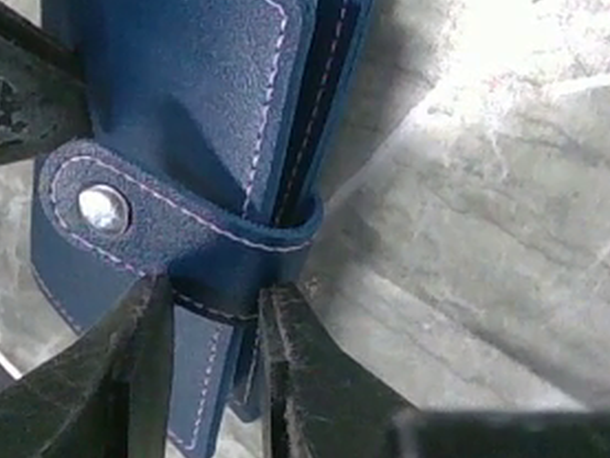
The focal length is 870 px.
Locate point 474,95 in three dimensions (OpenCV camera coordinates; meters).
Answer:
(0.026, -0.021, 0.134)

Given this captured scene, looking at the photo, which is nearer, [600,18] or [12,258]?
[600,18]

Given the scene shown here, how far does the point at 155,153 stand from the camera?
157 mm

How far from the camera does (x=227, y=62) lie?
134mm

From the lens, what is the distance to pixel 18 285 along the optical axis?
10.02 inches

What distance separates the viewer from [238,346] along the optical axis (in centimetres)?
15.7

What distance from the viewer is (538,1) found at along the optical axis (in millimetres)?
122

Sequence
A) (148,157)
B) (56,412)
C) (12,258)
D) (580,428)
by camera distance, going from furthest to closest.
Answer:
(12,258)
(148,157)
(56,412)
(580,428)

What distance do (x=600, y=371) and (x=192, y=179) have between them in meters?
0.073

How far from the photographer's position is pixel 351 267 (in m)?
0.165

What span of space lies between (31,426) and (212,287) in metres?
0.070

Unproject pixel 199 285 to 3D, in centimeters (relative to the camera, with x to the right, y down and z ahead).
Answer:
(-1.9, 1.0, 15.3)

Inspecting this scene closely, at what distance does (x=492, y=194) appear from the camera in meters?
0.139

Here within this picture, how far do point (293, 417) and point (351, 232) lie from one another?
0.077m

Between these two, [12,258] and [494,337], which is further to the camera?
[12,258]

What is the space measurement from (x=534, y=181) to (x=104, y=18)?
0.081 m

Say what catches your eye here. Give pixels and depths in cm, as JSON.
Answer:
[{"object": "card holder", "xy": [179, 40], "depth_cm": 14.1}]

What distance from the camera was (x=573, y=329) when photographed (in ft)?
0.456
